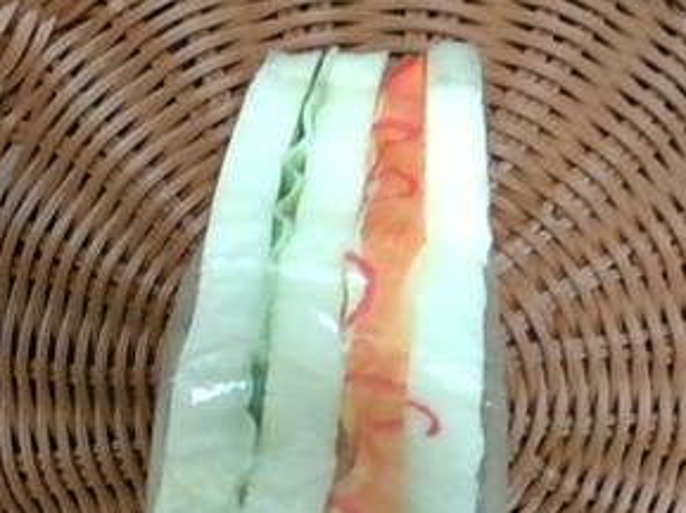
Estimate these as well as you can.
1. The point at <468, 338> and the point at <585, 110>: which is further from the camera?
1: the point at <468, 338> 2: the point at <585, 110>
2
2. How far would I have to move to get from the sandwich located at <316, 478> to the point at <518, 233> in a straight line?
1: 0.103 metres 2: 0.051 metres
1
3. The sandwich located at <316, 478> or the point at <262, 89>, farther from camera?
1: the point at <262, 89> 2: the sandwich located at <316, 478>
1
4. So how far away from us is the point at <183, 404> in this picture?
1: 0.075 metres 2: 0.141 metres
2
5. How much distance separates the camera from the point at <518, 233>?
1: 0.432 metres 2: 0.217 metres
2
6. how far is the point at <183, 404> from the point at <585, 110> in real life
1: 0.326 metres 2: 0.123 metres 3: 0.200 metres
2
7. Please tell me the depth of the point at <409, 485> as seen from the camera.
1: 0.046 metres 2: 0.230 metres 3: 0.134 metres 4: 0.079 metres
3
